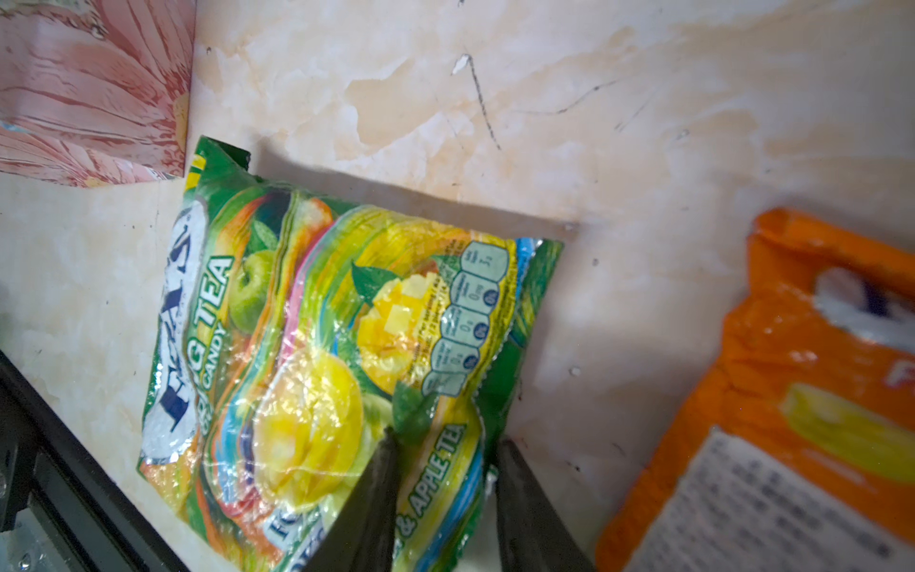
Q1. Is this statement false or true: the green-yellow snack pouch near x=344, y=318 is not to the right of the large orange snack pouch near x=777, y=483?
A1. True.

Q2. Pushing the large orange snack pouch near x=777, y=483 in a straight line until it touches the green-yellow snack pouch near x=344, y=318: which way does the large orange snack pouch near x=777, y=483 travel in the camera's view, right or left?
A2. Left.

